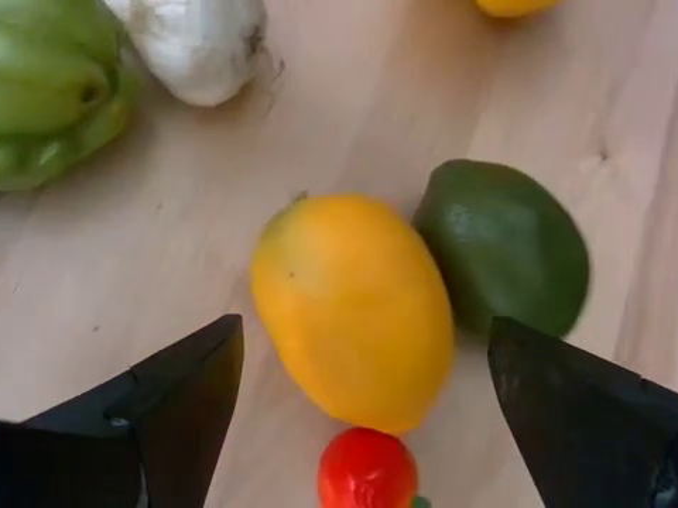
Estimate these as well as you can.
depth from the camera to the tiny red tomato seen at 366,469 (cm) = 13.9
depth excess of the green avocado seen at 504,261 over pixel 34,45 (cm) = 3.6
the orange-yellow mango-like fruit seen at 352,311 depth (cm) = 11.9
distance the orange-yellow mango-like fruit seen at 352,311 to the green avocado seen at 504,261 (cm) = 5.4
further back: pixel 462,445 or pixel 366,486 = pixel 462,445
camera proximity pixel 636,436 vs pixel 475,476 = pixel 636,436
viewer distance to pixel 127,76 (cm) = 13.4
